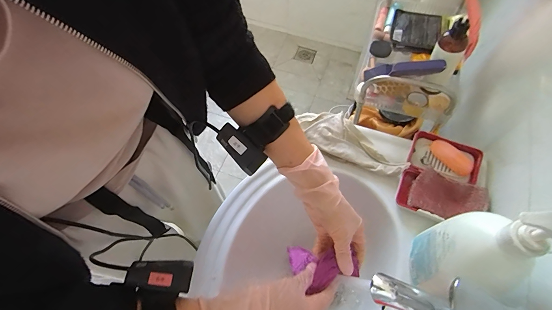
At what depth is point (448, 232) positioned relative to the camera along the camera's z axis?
1.223 feet

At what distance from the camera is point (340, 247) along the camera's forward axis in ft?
1.339

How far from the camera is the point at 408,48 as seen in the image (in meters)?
0.679

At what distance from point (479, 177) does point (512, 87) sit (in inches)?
9.94

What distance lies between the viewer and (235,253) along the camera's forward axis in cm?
63.8

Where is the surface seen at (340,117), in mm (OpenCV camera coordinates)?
(129, -76, 594)

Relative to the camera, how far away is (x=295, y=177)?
404 mm

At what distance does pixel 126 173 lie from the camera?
1.323ft

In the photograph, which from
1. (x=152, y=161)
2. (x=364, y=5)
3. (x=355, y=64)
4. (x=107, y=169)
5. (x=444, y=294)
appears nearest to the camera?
(x=107, y=169)

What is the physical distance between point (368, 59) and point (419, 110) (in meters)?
0.172

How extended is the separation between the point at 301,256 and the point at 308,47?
59.09 inches

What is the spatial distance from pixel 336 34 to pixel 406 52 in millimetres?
1059

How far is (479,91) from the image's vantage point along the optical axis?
777 millimetres

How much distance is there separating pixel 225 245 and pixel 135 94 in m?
0.351

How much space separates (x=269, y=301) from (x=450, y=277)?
0.222 meters

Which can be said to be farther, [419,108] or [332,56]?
[332,56]

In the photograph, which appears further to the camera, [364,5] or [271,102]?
[364,5]

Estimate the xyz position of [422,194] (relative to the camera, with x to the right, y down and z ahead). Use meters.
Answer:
(0.260, 0.070, 0.530)

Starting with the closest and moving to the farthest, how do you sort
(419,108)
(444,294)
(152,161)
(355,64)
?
(444,294), (152,161), (419,108), (355,64)

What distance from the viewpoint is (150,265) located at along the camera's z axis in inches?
13.61

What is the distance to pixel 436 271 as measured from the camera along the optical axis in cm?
38.8

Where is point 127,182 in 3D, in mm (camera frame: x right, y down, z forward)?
(-205, 38, 412)

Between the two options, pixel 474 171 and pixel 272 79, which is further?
pixel 474 171
